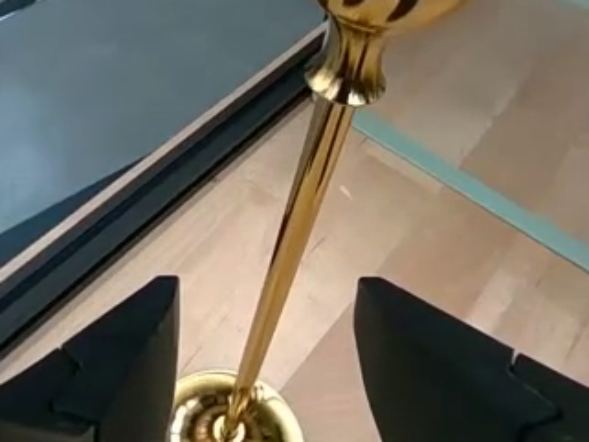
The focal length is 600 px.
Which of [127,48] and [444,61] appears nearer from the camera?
[444,61]

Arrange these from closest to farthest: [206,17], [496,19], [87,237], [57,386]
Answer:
[57,386], [87,237], [496,19], [206,17]

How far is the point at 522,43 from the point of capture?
1.504 feet

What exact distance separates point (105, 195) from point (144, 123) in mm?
1226

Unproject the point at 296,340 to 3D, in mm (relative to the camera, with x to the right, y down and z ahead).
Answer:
(0, 55, 280)

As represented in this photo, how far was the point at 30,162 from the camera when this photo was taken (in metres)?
1.32

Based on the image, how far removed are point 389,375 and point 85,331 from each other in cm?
4.5

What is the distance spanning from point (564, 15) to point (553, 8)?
11mm

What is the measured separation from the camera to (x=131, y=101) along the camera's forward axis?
1494mm

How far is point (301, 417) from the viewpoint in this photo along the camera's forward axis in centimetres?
25.9

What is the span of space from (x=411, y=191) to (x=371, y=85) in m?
0.27

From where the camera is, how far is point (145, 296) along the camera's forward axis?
0.304ft

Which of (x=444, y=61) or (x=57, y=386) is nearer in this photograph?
(x=57, y=386)

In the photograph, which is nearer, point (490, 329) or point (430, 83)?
point (490, 329)

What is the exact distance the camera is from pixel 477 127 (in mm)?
392

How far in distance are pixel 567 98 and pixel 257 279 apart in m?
0.27

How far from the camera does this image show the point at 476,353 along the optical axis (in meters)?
0.08

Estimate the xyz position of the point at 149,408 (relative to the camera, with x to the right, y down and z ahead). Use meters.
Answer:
(-0.020, 0.025, 0.079)

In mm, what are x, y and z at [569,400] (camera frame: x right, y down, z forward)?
(29, 19, 68)

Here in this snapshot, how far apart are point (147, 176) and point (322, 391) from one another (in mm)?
135

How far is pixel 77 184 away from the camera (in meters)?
1.31

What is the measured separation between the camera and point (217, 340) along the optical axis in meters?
0.27

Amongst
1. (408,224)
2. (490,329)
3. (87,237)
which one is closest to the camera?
(87,237)
